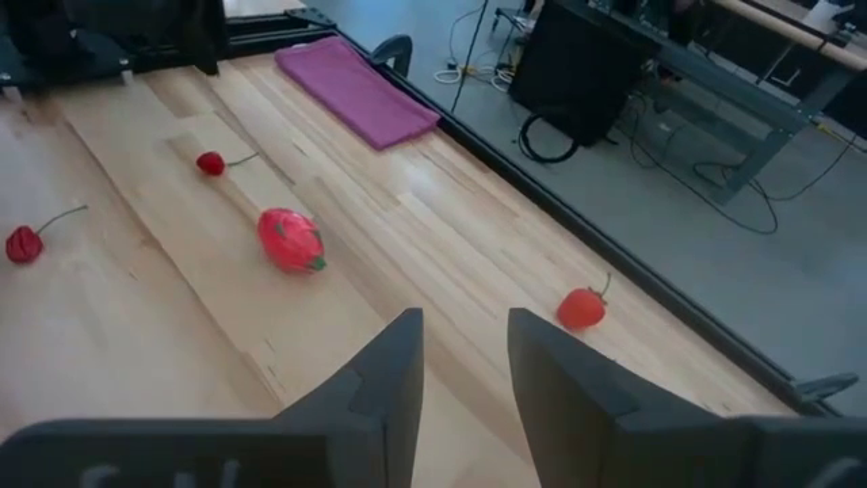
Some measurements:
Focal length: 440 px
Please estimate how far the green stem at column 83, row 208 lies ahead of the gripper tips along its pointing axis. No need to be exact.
About 28 centimeters.

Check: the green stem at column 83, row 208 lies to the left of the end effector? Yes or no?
Yes

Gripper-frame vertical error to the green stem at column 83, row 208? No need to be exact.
Down 5 centimeters.

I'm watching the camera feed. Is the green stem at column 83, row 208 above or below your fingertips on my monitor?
Above.

